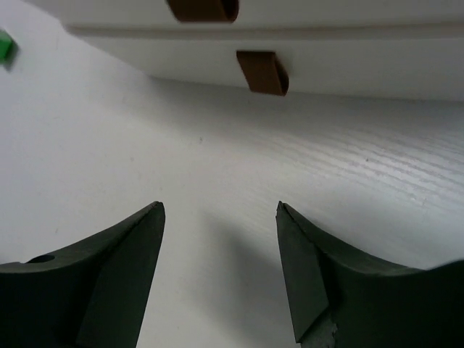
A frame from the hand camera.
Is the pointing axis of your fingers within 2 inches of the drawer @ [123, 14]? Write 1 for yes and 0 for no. 0
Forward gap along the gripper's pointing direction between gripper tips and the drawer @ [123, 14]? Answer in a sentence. Counting only the direction the gripper points, the drawer @ [123, 14] is ahead of the jaw tips by 2.5 inches.
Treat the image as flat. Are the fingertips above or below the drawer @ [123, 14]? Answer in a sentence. The fingertips appear below the drawer @ [123, 14] in the image.
